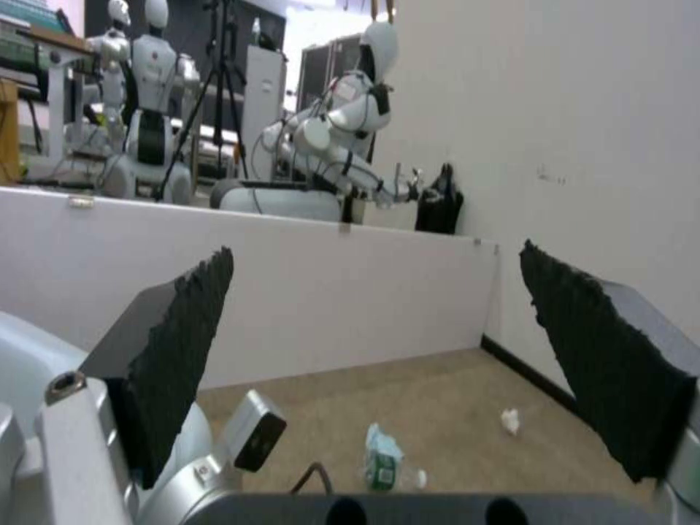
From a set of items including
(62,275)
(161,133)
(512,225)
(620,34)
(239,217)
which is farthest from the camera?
(161,133)

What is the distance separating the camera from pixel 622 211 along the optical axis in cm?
129.0

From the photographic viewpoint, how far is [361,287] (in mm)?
1278

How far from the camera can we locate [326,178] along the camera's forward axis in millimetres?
1496

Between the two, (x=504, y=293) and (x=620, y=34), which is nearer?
(x=620, y=34)

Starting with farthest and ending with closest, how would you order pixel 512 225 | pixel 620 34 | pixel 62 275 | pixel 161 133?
pixel 161 133 > pixel 512 225 > pixel 620 34 > pixel 62 275

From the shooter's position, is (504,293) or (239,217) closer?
(239,217)

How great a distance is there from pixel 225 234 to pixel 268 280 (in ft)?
0.551

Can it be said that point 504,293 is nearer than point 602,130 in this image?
No

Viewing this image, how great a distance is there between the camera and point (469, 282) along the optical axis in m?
1.611

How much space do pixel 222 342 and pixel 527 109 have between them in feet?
4.825

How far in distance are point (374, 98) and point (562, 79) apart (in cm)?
78.7

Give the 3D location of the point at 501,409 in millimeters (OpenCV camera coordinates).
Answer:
(558, 409, 1322)

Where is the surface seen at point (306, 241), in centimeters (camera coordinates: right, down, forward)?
(-13.8, -5.1, 112.3)

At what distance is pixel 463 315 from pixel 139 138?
2360mm

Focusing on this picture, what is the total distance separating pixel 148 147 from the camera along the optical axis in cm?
255.5

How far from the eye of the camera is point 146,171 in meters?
2.571

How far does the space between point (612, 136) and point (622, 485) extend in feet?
2.966

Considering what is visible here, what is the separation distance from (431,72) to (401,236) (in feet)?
3.671

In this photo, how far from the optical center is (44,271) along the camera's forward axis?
0.788 m

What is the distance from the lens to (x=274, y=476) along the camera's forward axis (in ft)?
2.852

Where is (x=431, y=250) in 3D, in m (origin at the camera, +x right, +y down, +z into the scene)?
(0.322, -0.039, 1.431)

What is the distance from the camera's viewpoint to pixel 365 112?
1403mm
